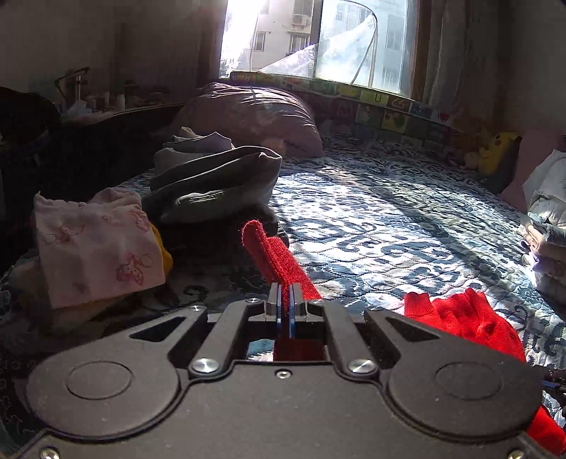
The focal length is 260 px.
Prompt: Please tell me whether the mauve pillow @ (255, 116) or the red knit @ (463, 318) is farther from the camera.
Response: the mauve pillow

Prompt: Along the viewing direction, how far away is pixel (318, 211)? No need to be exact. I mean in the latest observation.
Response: 66cm

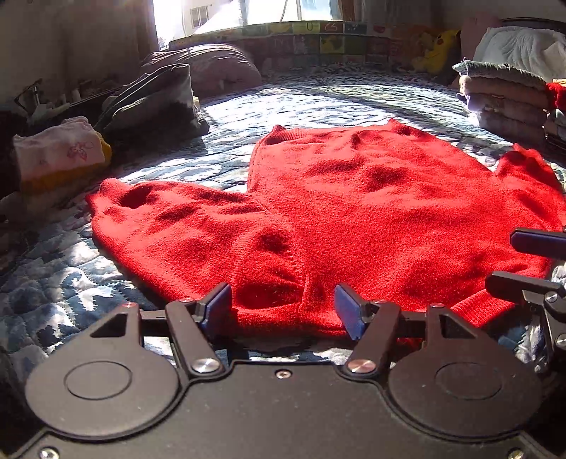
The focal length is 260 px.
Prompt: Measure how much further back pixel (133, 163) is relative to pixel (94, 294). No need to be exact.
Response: 25cm

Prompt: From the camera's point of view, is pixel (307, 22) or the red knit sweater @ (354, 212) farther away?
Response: pixel (307, 22)

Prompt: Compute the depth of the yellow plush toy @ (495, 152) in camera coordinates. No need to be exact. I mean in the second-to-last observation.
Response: 130cm

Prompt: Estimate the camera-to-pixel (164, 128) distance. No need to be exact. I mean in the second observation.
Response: 47cm

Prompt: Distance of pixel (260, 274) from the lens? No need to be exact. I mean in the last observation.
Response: 16cm

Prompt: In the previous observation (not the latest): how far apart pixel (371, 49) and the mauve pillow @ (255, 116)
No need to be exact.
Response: 97cm

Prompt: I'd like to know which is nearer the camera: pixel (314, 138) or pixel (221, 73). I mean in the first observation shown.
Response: pixel (314, 138)

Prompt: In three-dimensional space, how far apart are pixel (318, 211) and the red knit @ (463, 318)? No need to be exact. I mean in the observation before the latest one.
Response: 43cm

